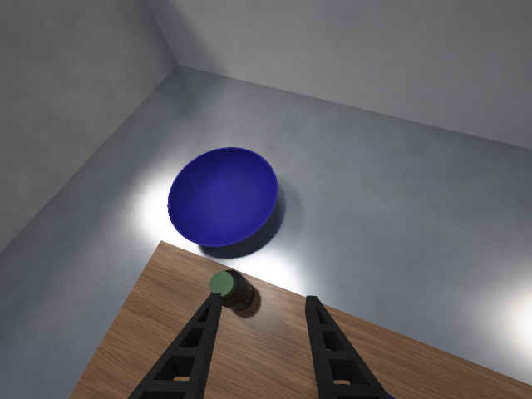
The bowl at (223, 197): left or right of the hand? left
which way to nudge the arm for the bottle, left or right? left
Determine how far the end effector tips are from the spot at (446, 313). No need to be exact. 357 mm
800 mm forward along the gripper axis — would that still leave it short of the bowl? no
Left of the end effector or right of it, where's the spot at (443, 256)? right
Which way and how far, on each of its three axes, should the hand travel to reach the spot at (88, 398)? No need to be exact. left 254 mm, down 306 mm and forward 132 mm
